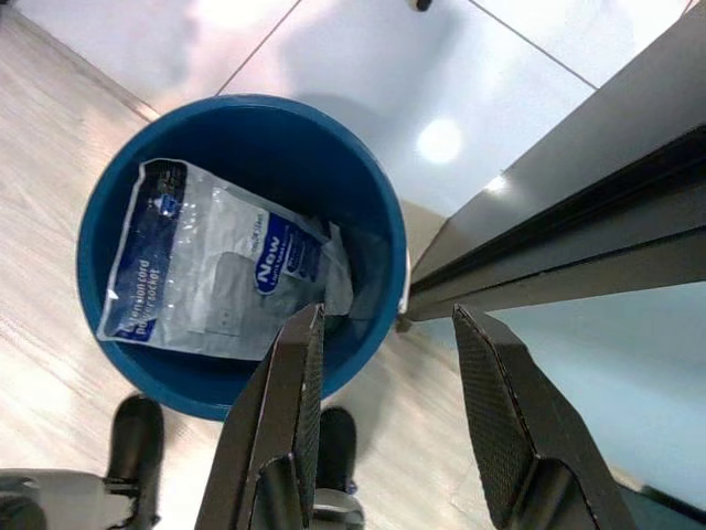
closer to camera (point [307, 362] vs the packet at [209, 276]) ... point [307, 362]
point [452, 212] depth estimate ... 0.730 m
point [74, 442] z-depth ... 0.630 m
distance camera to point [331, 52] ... 0.765 m
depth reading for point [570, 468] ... 0.066 m
